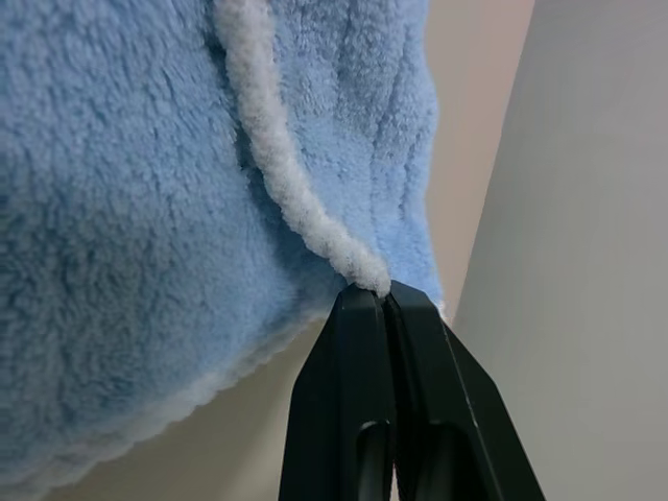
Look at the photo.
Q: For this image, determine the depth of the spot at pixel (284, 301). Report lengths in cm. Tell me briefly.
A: The z-distance from the camera to the spot at pixel (284, 301) is 9.8 centimeters.
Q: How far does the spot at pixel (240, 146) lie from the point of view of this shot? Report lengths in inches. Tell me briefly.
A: The spot at pixel (240, 146) is at a depth of 2.9 inches.
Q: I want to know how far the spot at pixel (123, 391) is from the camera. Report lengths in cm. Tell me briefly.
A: The range from the camera to the spot at pixel (123, 391) is 6.8 centimeters.
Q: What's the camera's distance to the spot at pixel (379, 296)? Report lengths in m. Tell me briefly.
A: Relative to the camera, the spot at pixel (379, 296) sits at a depth of 0.081 meters.
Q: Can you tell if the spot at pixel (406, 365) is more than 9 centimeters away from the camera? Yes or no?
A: No.
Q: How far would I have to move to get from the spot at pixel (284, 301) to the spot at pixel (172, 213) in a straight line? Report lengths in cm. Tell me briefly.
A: Straight-line distance, the spot at pixel (284, 301) to the spot at pixel (172, 213): 3.9 centimeters.
